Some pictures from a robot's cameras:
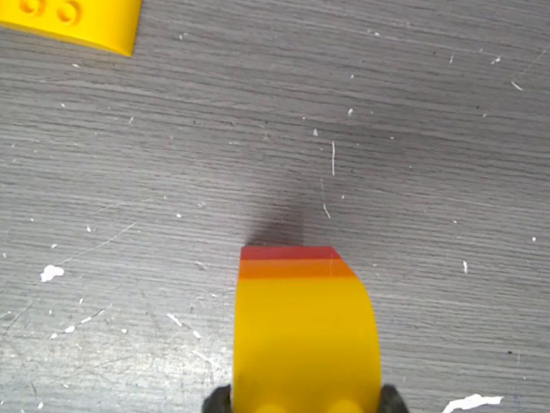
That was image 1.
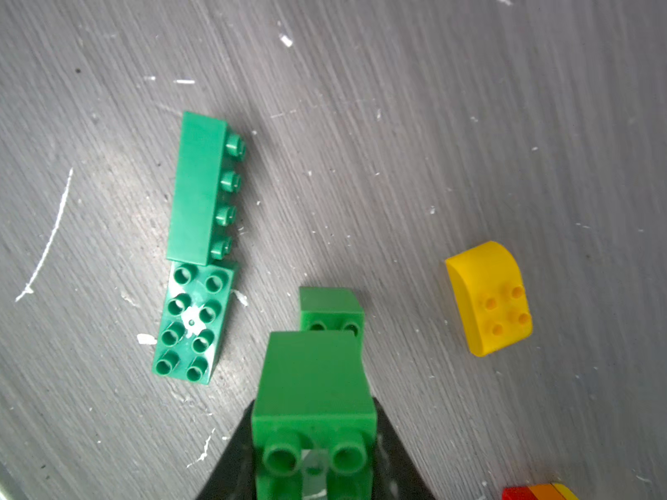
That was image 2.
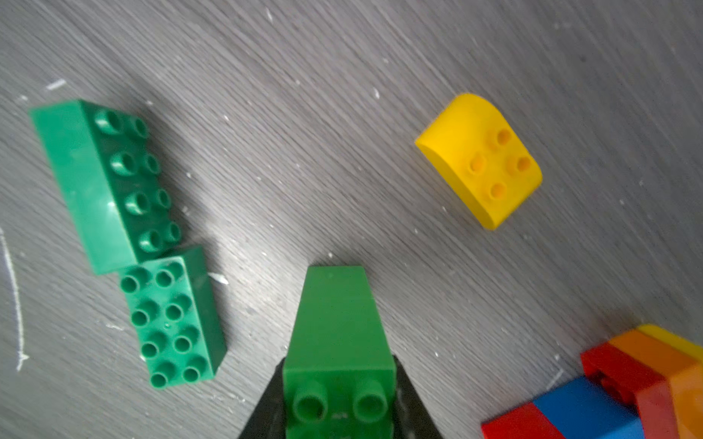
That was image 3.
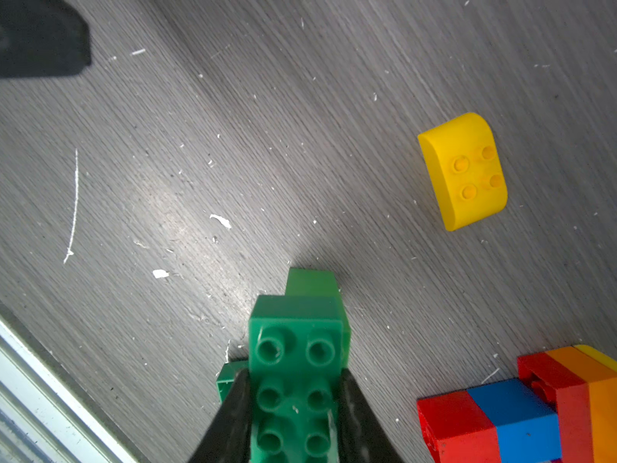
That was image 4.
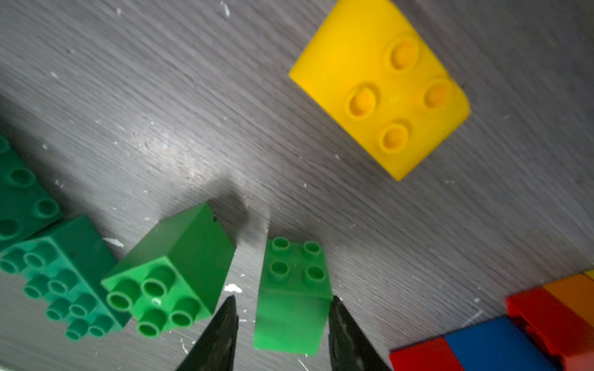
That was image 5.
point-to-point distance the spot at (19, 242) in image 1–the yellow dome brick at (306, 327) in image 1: 18.2 cm
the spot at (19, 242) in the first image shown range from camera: 22.2 cm
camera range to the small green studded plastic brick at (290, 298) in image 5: 8.7 cm
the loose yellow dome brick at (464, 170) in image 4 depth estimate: 15.3 cm
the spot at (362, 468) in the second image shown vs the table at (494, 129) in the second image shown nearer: The spot at (362, 468) in the second image shown
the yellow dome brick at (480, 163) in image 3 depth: 12.1 cm
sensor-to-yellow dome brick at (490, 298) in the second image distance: 16.3 cm
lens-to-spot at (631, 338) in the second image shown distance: 20.3 cm
